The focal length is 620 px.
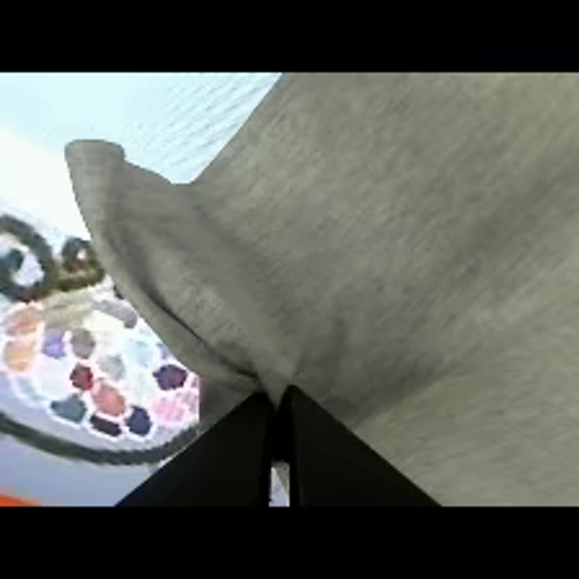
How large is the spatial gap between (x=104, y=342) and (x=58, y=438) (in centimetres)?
4.7

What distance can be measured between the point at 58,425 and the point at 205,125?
5.41 inches

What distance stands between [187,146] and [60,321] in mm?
86

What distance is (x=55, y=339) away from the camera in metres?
0.25

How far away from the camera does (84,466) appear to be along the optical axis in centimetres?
26.8

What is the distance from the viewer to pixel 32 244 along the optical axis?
23.7 centimetres

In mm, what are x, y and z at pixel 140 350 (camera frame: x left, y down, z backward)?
(54, 21, -257)

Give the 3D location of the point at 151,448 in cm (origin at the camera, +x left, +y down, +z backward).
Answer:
(5.2, 6.5, -27.0)

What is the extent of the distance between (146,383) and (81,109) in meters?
0.11

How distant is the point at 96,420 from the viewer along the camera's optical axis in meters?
0.26

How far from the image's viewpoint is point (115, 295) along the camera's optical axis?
249 mm

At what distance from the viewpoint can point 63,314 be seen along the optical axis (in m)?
0.25

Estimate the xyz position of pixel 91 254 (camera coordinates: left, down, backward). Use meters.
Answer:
(0.070, -0.018, -0.243)

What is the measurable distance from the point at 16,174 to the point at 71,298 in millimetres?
51

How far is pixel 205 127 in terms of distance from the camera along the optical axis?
234mm

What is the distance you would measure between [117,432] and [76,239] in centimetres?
8.5

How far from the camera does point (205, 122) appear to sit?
0.23 meters

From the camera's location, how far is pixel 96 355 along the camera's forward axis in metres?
0.26
